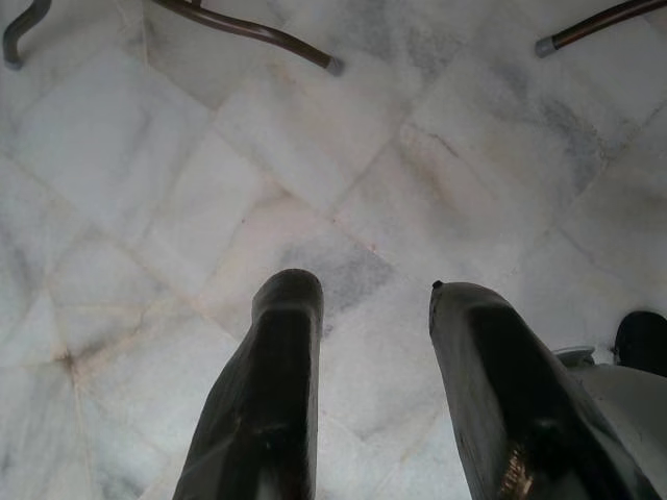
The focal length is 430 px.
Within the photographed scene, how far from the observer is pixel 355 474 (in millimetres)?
656

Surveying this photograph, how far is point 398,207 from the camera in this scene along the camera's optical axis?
678 millimetres

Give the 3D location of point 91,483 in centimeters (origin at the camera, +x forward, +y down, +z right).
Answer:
(72.8, 40.6, -42.4)

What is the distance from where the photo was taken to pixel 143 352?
2.391ft

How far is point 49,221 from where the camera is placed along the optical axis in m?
0.788

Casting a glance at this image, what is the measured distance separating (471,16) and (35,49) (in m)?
0.842

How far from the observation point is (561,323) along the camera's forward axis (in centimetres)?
63.1

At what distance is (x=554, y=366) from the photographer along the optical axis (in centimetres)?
7.0

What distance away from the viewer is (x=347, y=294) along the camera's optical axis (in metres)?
0.680

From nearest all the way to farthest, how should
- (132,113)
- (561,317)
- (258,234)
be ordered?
(561,317) → (258,234) → (132,113)

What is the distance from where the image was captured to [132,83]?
2.607 ft

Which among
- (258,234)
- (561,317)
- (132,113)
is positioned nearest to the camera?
(561,317)

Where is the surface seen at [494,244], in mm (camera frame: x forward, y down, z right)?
(654, -7, 243)

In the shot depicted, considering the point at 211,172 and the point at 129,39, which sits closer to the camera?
the point at 211,172

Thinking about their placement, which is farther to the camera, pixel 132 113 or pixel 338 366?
pixel 132 113

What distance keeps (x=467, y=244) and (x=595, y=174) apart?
21.8 cm

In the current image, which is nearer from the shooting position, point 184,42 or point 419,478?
point 419,478

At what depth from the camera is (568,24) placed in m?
0.660

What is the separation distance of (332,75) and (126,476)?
0.765 meters

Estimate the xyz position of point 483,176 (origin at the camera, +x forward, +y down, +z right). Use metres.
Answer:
(0.663, -0.113, 0.229)

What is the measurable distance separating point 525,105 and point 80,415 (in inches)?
35.85

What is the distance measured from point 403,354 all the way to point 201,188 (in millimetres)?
440

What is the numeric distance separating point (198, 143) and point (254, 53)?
18.5cm
